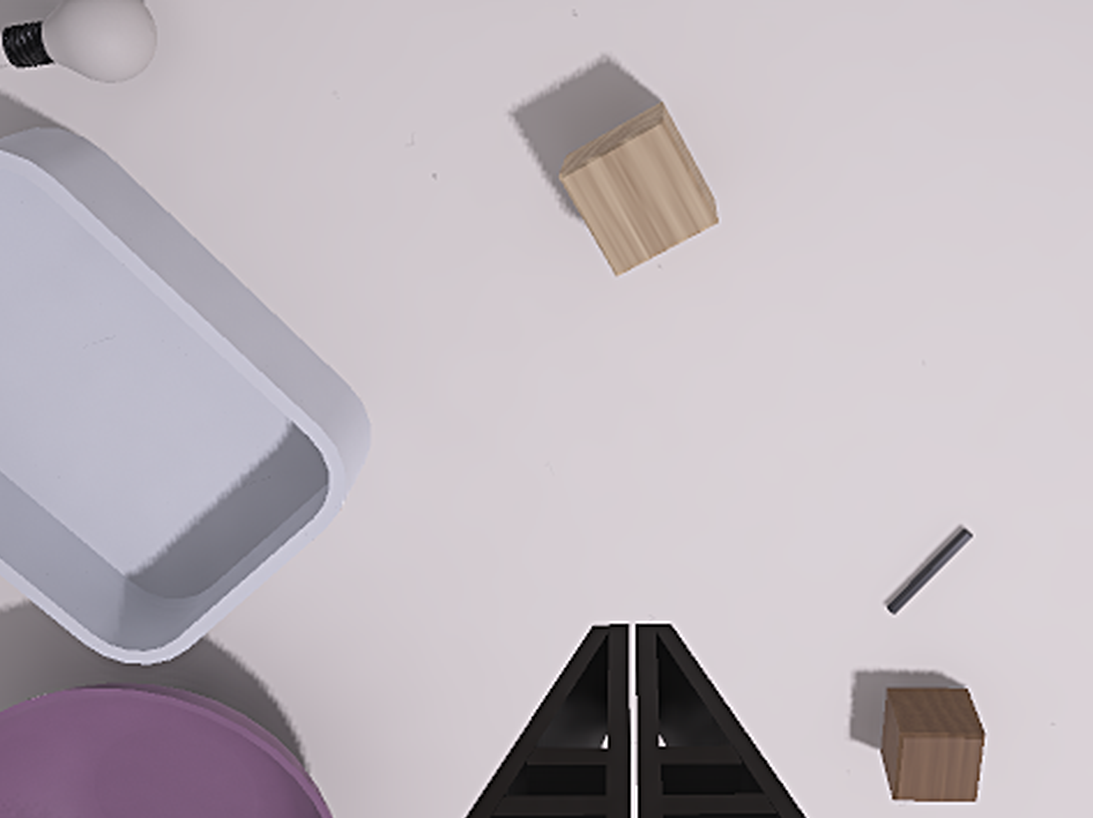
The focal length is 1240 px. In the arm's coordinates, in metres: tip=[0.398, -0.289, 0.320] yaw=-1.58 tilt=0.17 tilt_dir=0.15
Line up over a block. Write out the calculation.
Block: at (638, 190)
Going straight down, the gripper lands at: (650, 191)
Offset right in the picture ≈ -0.003 m
Offset up in the picture ≈ 0.000 m
Picture right, in the arm's axes = (cos(yaw), sin(yaw)) = (cos(-1.58), sin(-1.58)) = (-0.009, -1.000)
Picture up, in the arm's axes = (-sin(yaw), cos(yaw)) = (1.000, -0.009)
Move = offset right × picture right + offset up × picture up = -0.003 × (-0.009, -1.000) + 0.000 × (1.000, -0.009) = (0.000, 0.003) m
Target = tip + move = (0.398, -0.289) + (0.000, 0.003) = (0.398, -0.286) m
Length of the move = √(0.000² + 0.003²) = 0.003 m
Lined up already (within 0.02 m)? 0.003 < 0.02, so yes
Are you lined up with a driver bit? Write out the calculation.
Driver bit: at (930, 569)
Going straight down, the gripper lands at: (650, 191)
Offset right in the picture ≈ 0.093 m
Offset up in the picture ≈ -0.136 m
Picture right, in the arm's axes = (cos(yaw), sin(yaw)) = (cos(-1.58), sin(-1.58)) = (-0.009, -1.000)
Picture up, in the arm's axes = (-sin(yaw), cos(yaw)) = (1.000, -0.009)
Move = offset right × picture right + offset up × picture up = 0.093 × (-0.009, -1.000) + (-0.136) × (1.000, -0.009) = (-0.137, -0.092) m
Target = tip + move = (0.398, -0.289) + (-0.137, -0.092) = (0.261, -0.381) m
Length of the move = √((-0.137)² + (-0.092)²) = 0.165 m
Lined up (within 0.02 m)? 0.165 ≥ 0.02, so no
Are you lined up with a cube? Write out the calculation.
Cube: at (932, 745)
Going straight down, the gripper lands at: (650, 191)
Offset right in the picture ≈ 0.094 m
Offset up in the picture ≈ -0.189 m
Picture right, in the arm's axes = (cos(yaw), sin(yaw)) = (cos(-1.58), sin(-1.58)) = (-0.009, -1.000)
Picture up, in the arm's axes = (-sin(yaw), cos(yaw)) = (1.000, -0.009)
Move = offset right × picture right + offset up × picture up = 0.094 × (-0.009, -1.000) + (-0.189) × (1.000, -0.009) = (-0.190, -0.092) m
Target = tip + move = (0.398, -0.289) + (-0.190, -0.092) = (0.208, -0.381) m
Length of the move = √((-0.190)² + (-0.092)²) = 0.211 m
Lined up (within 0.02 m)? 0.211 ≥ 0.02, so no
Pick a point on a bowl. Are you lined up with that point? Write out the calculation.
Bowl: at (125, 768)
Going straight down, the gripper lands at: (650, 191)
Offset right in the picture ≈ -0.196 m
Offset up in the picture ≈ -0.221 m
Picture right, in the arm's axes = (cos(yaw), sin(yaw)) = (cos(-1.58), sin(-1.58)) = (-0.009, -1.000)
Picture up, in the arm's axes = (-sin(yaw), cos(yaw)) = (1.000, -0.009)
Move = offset right × picture right + offset up × picture up = -0.196 × (-0.009, -1.000) + (-0.221) × (1.000, -0.009) = (-0.219, 0.198) m
Target = tip + move = (0.398, -0.289) + (-0.219, 0.198) = (0.179, -0.091) m
Length of the move = √((-0.219)² + 0.198²) = 0.295 m
Lined up (within 0.02 m)? 0.295 ≥ 0.02, so no
